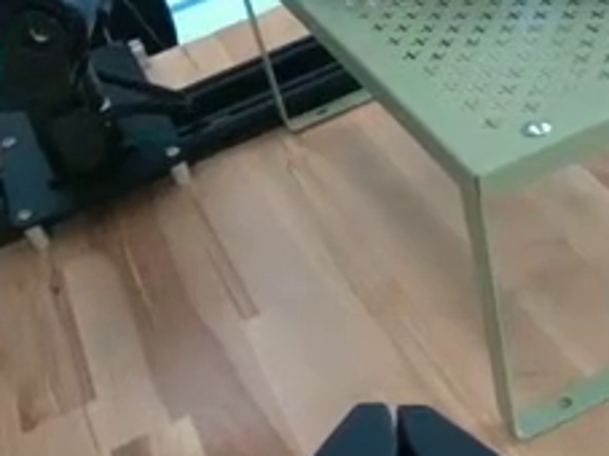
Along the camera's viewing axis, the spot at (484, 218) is 30 centimetres out.
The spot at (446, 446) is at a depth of 9 centimetres.
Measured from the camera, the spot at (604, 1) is 35 centimetres away.
